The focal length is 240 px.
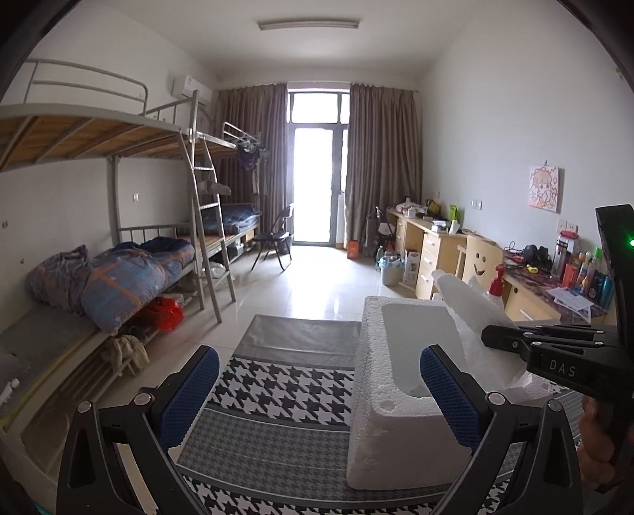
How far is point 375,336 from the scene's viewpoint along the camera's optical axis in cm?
21.5

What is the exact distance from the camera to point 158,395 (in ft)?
0.21

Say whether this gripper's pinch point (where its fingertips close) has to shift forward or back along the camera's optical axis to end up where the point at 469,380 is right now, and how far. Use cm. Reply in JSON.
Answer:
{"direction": "back", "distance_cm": 5.3}

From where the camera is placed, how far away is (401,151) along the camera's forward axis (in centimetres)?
328.9

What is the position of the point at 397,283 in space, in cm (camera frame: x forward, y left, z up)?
(265.3, -88.4, -8.0)

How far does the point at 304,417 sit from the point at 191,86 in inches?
145.61

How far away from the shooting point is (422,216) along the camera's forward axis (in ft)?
8.73

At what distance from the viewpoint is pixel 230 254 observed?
9.717ft

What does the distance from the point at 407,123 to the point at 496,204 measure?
230.9 cm

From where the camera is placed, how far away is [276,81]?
9.585 ft

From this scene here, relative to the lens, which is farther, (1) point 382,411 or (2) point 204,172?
(2) point 204,172

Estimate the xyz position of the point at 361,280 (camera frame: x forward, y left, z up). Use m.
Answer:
(2.741, -0.477, -0.049)

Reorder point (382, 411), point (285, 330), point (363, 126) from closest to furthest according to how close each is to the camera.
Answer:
point (382, 411) < point (285, 330) < point (363, 126)

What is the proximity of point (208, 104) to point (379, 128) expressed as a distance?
2.72 m

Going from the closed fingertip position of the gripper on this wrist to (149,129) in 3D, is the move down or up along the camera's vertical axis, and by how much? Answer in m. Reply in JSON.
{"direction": "up", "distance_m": 0.974}

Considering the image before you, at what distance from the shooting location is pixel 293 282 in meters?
2.62

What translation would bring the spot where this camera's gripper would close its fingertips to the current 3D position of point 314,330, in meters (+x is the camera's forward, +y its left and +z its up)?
(0.372, 0.009, -0.080)

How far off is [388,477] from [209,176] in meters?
2.10

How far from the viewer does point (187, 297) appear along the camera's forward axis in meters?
1.94

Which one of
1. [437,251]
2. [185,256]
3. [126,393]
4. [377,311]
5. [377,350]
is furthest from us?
[437,251]

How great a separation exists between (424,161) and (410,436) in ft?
12.85

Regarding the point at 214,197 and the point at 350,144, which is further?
the point at 350,144

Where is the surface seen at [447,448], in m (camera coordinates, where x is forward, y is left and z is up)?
(0.143, -0.106, -0.142)

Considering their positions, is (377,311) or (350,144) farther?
(350,144)

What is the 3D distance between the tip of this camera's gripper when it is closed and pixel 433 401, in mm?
95

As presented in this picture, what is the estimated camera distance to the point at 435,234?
1.75 m

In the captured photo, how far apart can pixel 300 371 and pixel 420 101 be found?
13.903ft
